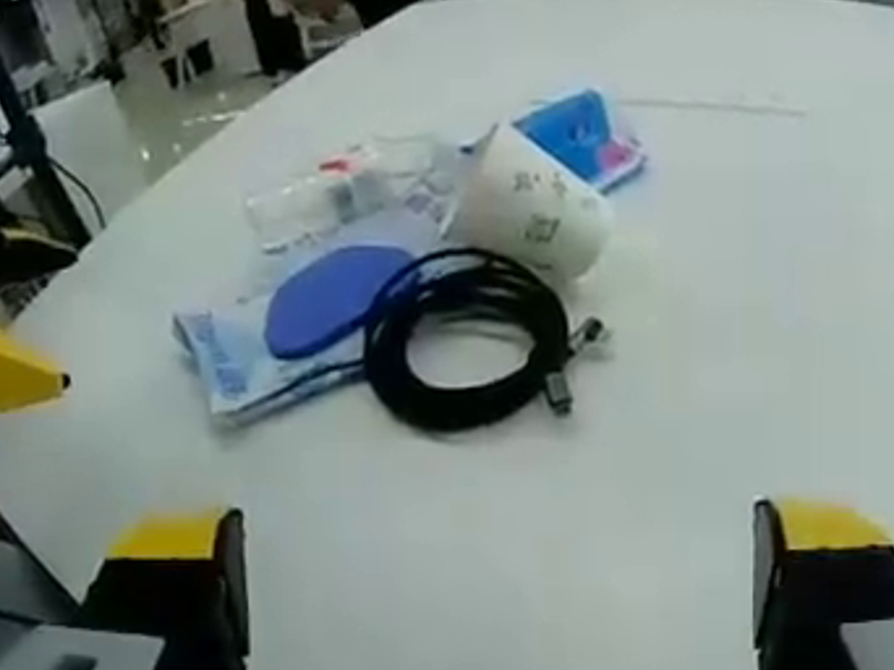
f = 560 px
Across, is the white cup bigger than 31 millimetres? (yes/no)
Yes
